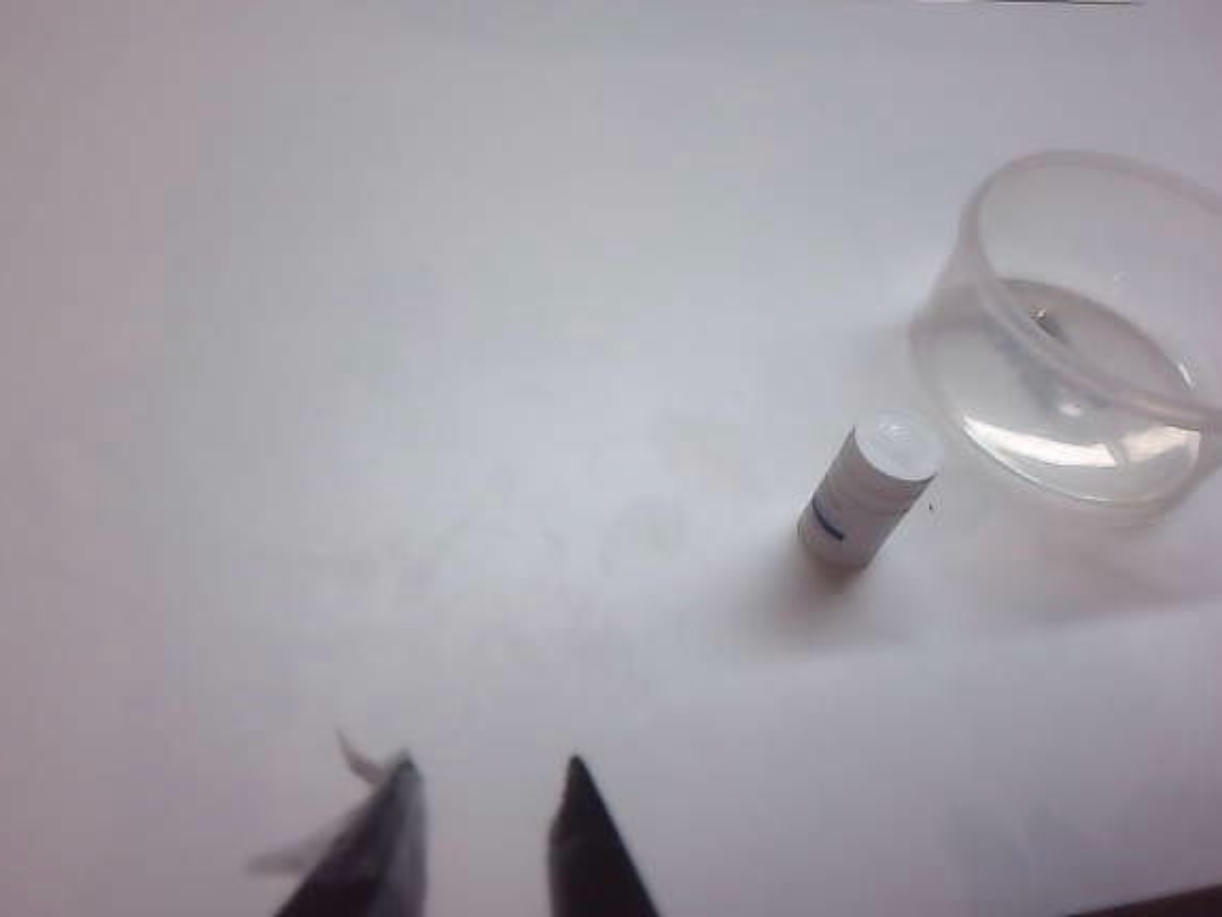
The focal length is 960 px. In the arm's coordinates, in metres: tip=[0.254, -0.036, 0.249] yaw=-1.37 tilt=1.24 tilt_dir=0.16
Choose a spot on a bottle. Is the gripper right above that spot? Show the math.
Bottle: at (868, 493)
Where the gripper would land: below the image
Error right in the image ≈ 0.126 m
Error up in the image ≈ 0.170 m
Image right, in the arm's axes = (cos(yaw), sin(yaw)) = (cos(-1.37), sin(-1.37)) = (0.199, -0.980)
Image up, in the arm's axes = (-sin(yaw), cos(yaw)) = (0.980, 0.199)
Move = error right * image right + error up * image up = 0.126 * (0.199, -0.980) + 0.170 * (0.980, 0.199) = (0.192, -0.090) m
New position = tip + move = (0.254, -0.036) + (0.192, -0.090) = (0.446, -0.126) m
Length of the move = sqrt(0.192^2 + (-0.090)^2) = 0.212 m
Lined up (within 0.02 m)? 0.212 >= 0.02, so no
